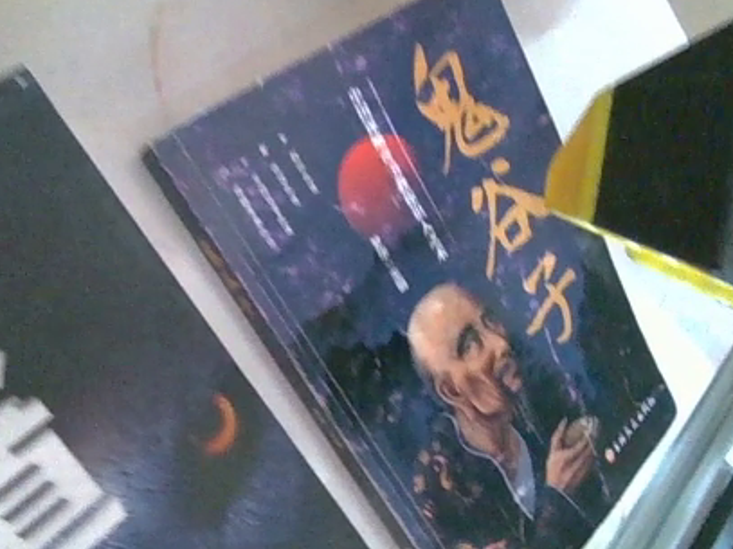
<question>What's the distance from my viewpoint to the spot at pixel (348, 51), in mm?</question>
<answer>245</answer>
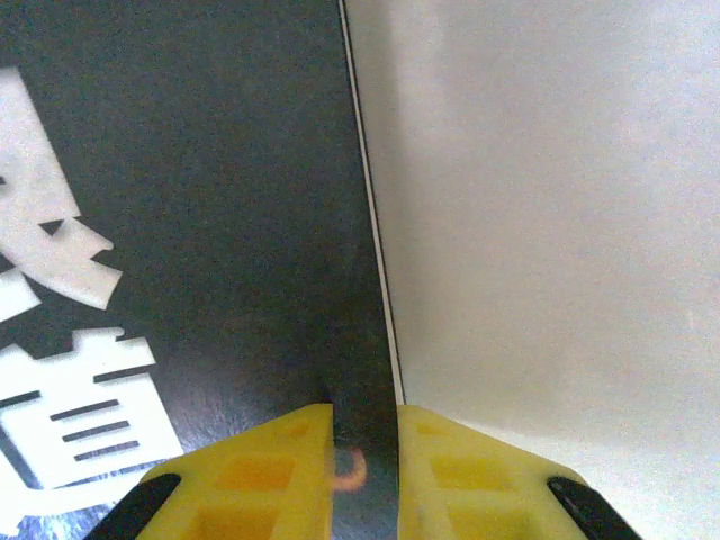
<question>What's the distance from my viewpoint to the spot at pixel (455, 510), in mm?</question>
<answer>57</answer>
